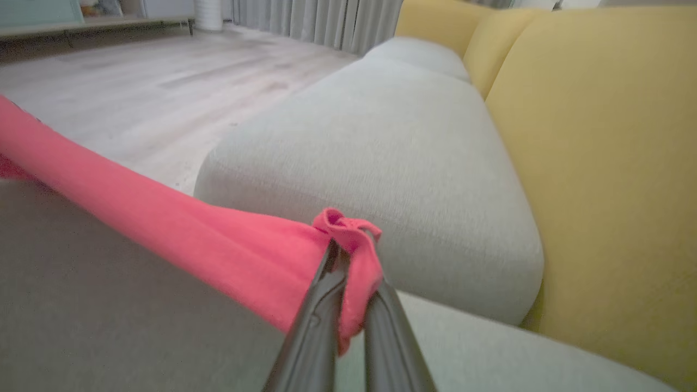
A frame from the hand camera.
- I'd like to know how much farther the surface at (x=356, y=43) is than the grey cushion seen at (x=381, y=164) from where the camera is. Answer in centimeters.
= 250.5
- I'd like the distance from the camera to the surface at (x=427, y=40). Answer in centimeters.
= 212.8
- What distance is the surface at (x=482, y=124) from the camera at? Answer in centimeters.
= 69.9
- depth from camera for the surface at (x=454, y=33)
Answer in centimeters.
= 200.3
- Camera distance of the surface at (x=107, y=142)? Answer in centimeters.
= 92.5
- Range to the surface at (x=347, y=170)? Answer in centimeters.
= 39.9
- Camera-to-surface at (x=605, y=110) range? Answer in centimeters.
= 40.0
